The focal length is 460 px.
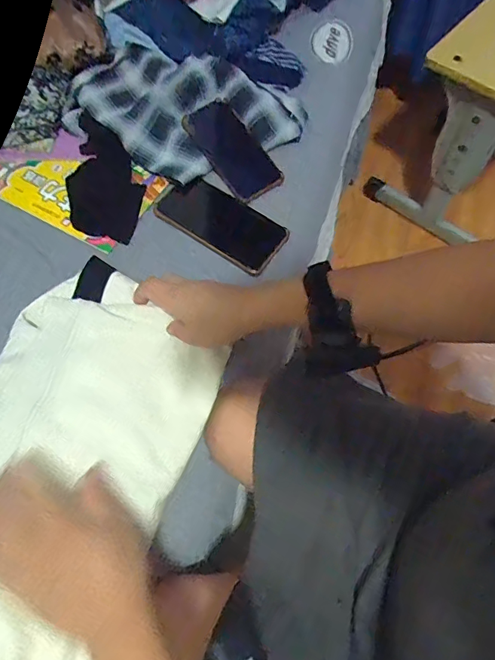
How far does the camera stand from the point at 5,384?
0.481m

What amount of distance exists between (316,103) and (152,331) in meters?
0.429

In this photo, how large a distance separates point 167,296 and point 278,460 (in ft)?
0.661

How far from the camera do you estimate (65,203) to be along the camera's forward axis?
615 mm

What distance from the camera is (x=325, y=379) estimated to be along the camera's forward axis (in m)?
0.445

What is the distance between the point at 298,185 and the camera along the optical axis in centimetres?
64.9

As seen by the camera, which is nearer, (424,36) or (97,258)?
(97,258)

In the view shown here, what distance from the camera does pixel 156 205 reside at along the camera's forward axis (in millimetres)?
612

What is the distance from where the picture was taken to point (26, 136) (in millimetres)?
660

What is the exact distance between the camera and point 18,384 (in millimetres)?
481

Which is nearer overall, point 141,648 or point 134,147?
point 141,648

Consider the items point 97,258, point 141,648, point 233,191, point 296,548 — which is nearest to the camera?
point 141,648

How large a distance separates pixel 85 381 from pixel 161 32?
0.575 meters

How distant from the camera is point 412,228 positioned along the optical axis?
43.31 inches

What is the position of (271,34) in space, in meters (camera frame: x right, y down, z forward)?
(0.037, -0.465, 0.728)

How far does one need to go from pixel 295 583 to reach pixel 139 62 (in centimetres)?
70.6

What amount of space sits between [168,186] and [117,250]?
10.9 cm

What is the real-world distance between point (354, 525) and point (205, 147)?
508 mm

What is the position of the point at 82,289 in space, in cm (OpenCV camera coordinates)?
(-19.2, -4.7, 53.9)

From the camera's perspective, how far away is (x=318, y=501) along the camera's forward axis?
1.480 feet

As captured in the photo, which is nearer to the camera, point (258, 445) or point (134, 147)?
point (258, 445)

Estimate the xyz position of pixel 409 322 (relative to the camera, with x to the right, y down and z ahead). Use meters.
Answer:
(0.136, -0.006, 0.388)

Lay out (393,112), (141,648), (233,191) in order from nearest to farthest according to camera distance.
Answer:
(141,648) < (233,191) < (393,112)
